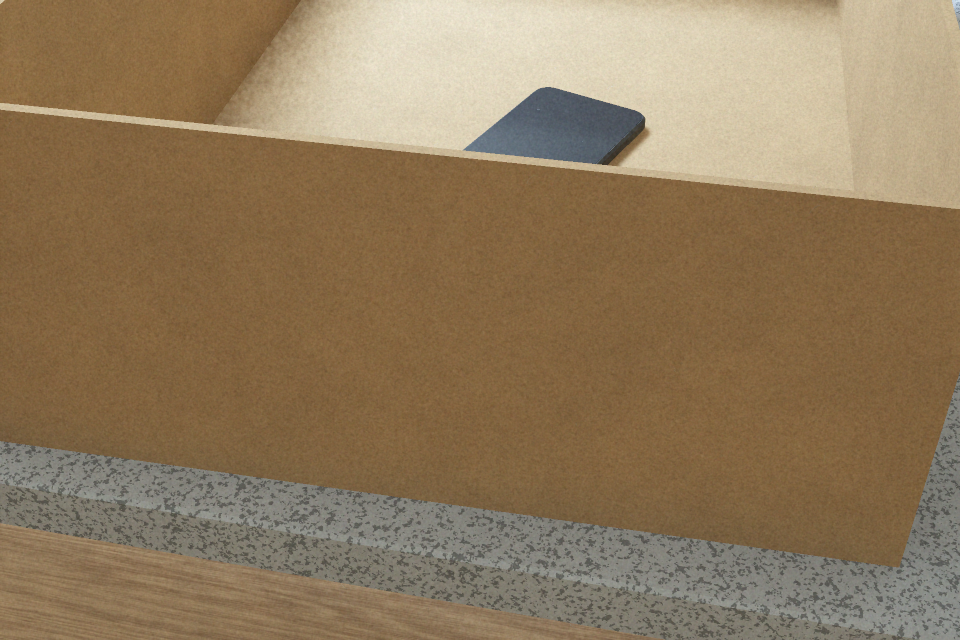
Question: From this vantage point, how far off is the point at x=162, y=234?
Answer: 19.2 in

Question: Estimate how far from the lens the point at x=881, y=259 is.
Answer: 17.3 in

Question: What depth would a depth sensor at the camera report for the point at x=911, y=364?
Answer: 18.2 in

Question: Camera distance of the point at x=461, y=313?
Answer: 19.1 in

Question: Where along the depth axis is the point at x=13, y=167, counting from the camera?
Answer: 19.0 in

